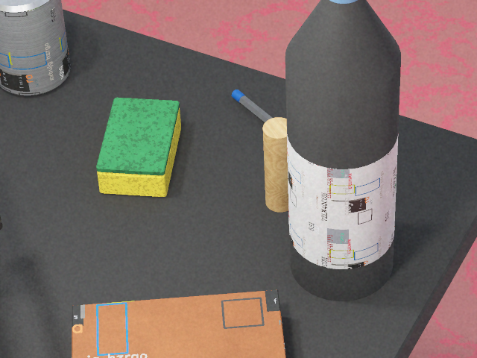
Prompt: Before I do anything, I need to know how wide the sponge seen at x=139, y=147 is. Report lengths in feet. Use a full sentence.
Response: Width-wise, the sponge seen at x=139, y=147 comes in at 0.2 feet.

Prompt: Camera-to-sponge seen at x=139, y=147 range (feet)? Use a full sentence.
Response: From the viewpoint of this photo, the sponge seen at x=139, y=147 is 4.9 feet away.

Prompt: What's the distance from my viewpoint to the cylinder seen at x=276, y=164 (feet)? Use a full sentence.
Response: From where the picture was taken, the cylinder seen at x=276, y=164 is about 4.8 feet away.

